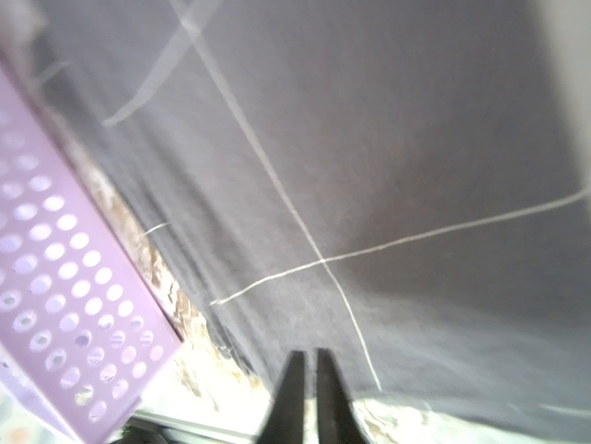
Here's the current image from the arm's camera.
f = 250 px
i need the depth for the point at x=61, y=87
(A) 9 cm
(B) 16 cm
Answer: (B)
Range to the point at x=74, y=134?
(A) 30 cm
(B) 18 cm
(C) 7 cm
(D) 11 cm
Answer: (B)
between the point at x=379, y=185 and the point at x=81, y=285 which is further from camera
(A) the point at x=379, y=185
(B) the point at x=81, y=285
Answer: (B)
Which one is closer to the lens, the point at x=243, y=253 or the point at x=250, y=95, in this image?
(A) the point at x=243, y=253
(B) the point at x=250, y=95
Answer: (B)
